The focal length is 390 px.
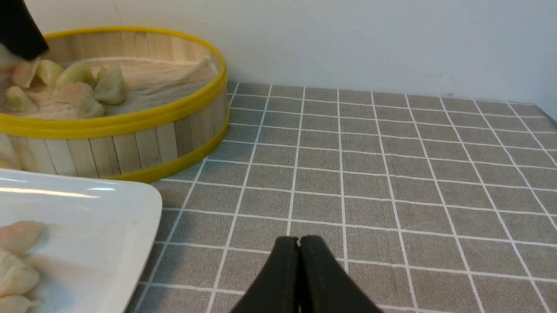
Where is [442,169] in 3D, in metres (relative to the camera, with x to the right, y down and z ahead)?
(0.164, 0.006, 0.418)

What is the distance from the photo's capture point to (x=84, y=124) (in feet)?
1.05

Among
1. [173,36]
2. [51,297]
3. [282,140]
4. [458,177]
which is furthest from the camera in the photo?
[173,36]

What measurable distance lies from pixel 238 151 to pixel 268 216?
0.11m

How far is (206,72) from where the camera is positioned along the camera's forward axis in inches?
17.82

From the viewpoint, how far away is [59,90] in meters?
0.42

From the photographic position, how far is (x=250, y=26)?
531mm

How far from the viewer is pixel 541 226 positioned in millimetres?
350

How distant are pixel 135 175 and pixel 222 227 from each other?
0.319 feet

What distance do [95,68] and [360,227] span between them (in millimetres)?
380

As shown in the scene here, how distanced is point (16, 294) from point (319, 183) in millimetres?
254

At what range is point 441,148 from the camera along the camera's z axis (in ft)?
1.49

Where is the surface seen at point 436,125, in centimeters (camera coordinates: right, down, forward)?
(18.7, -4.8, 49.7)

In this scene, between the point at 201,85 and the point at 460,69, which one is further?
the point at 460,69

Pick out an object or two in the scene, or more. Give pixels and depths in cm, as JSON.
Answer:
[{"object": "plate", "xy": [108, 212], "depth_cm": 32.4}, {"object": "basket", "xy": [131, 144], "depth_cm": 34.1}]

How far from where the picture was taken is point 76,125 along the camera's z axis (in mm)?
319

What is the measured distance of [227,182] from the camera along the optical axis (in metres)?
0.39

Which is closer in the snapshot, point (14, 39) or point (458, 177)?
point (14, 39)
